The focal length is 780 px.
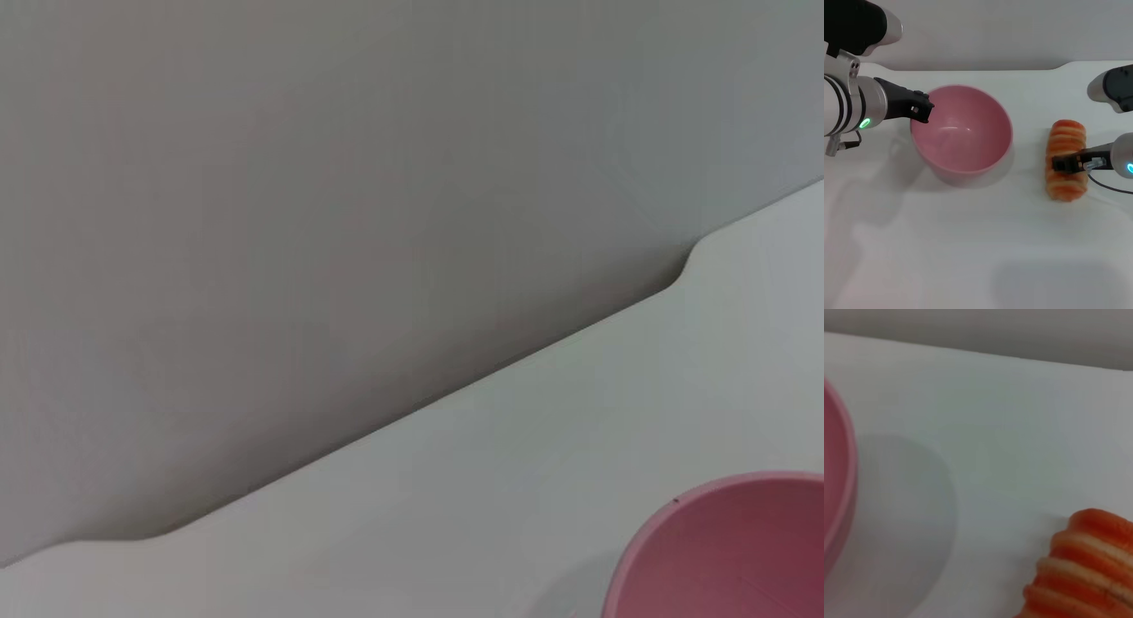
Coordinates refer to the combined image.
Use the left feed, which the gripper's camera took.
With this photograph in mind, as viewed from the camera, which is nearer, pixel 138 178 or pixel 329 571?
pixel 138 178

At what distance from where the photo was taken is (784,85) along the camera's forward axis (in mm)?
440

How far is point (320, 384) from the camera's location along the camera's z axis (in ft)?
1.290

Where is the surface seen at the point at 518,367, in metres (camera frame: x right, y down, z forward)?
(0.061, 0.030, 0.419)

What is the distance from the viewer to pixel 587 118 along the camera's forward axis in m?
0.380

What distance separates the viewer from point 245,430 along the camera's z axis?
0.386 m

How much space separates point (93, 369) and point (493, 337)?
213 millimetres

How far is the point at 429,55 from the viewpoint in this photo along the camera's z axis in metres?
0.316

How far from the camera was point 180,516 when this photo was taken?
39.6 centimetres

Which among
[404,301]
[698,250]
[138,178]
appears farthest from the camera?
[698,250]

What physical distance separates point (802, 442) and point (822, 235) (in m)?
0.166

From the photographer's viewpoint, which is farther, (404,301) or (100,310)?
(404,301)

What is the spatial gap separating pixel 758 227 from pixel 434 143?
24.9cm

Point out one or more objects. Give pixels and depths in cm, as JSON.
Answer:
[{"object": "grey wall", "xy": [323, 194], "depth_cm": 33.0}]

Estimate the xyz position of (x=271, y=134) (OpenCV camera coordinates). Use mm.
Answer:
(-51, -68, 302)

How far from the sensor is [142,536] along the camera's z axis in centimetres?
39.0

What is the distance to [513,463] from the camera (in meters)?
0.373

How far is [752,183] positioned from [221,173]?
0.332 metres
